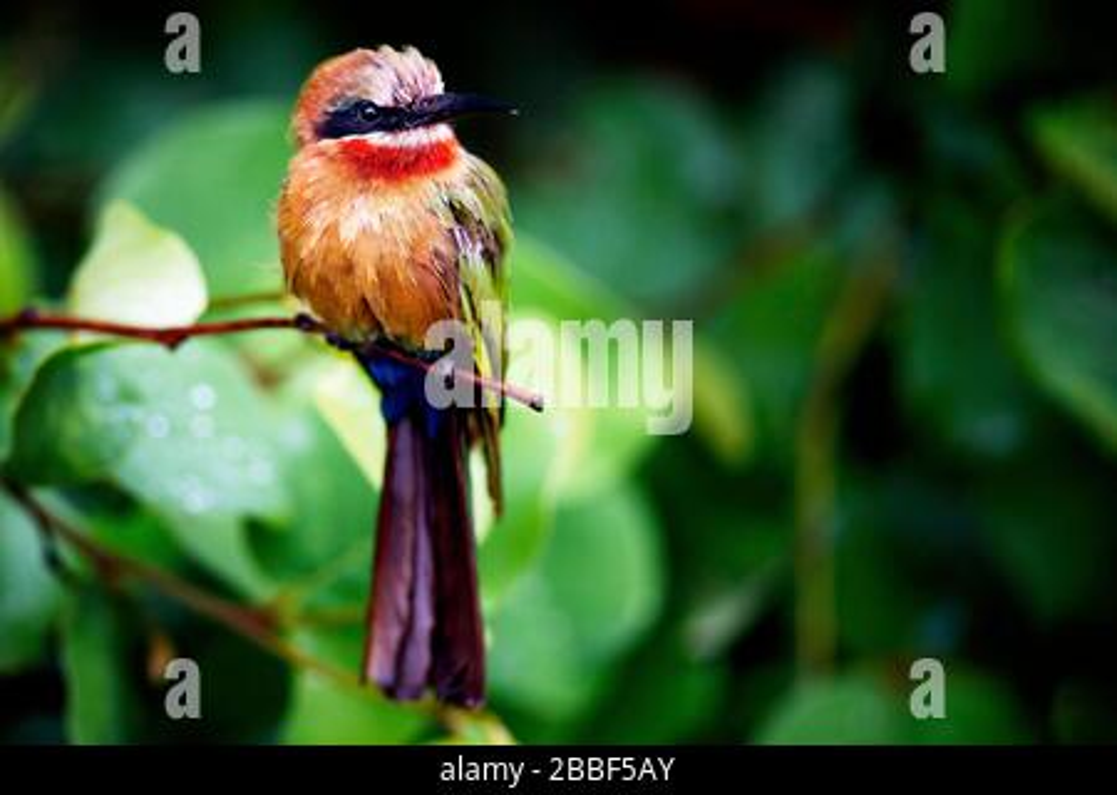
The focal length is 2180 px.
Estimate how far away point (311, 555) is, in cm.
85.6
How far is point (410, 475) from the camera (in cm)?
70.3
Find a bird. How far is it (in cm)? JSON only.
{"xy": [385, 304], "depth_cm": 65.3}
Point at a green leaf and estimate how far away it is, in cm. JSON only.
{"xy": [162, 443], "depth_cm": 82.0}
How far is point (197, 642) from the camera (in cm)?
89.6
